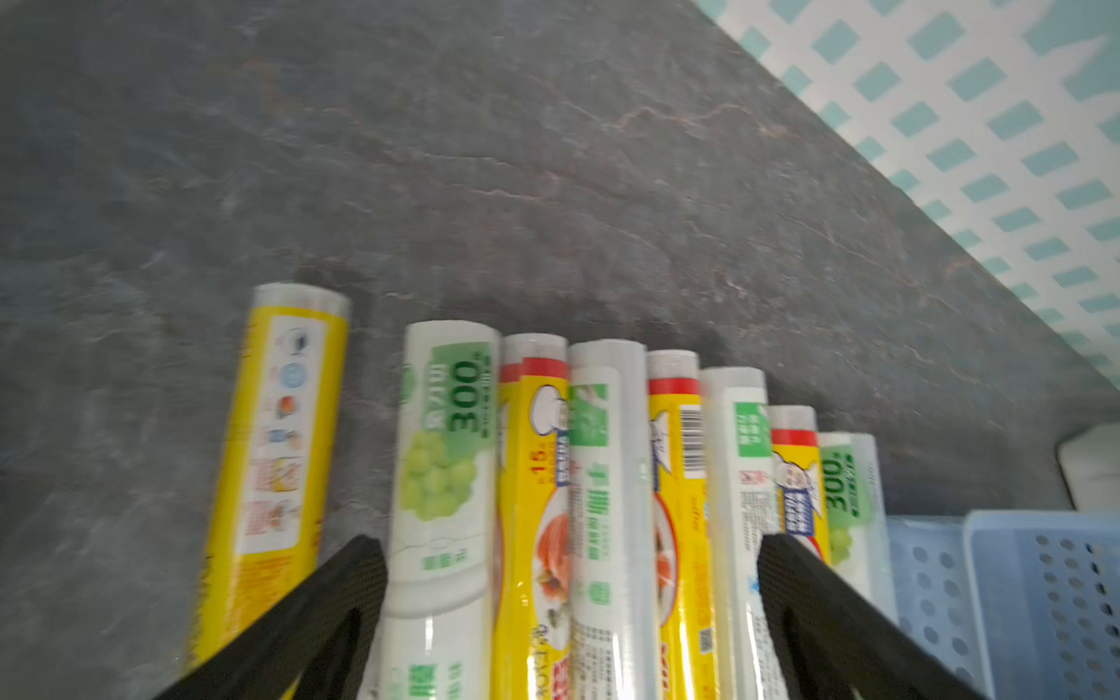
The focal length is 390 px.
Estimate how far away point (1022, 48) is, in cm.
33.9
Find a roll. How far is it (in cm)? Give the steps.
Pixel: (612, 479)
Opposite edges: (571, 522), (652, 519)
Size in the image = √((652 - 571)² + (522 - 519)²) = 81 px
True size ≈ 4.5 cm
Depth = focal length × true size / size in the image = 390 × 4.5 / 81 = 21.7 cm
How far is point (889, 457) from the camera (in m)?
0.347
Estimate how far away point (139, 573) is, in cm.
16.7
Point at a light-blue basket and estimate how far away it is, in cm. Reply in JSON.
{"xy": [1005, 579], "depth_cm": 35.7}
